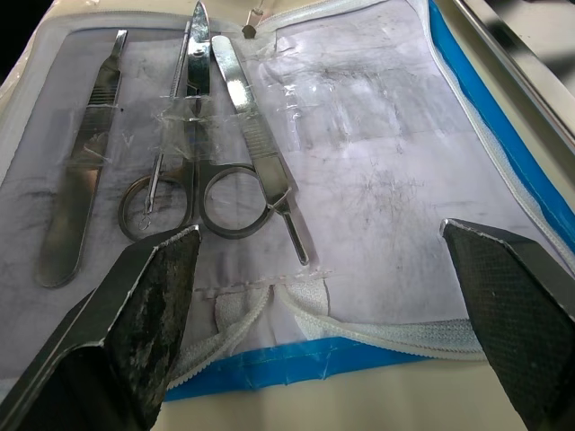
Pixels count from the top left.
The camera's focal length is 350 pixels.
The photo places the scissors seen at 193,162 at a depth of 12.4 cm.
Point 407,229 is at a depth of 11.0 cm.
As the crow flies, point 407,229 to the scissors seen at 193,162 is 7.5 cm.
Point 499,63 has a depth from the camera of 15.0 cm.
The additional distance from the camera to point 96,243, beyond point 537,319, is 4.3 cm.
The distance from the camera to point 432,409 is 8.7 cm.
From the viewpoint of this photo, point 548,199 is 11.4 cm away.
Measured in 3D, the distance from point 499,63 to point 502,227 is 8.4 cm.
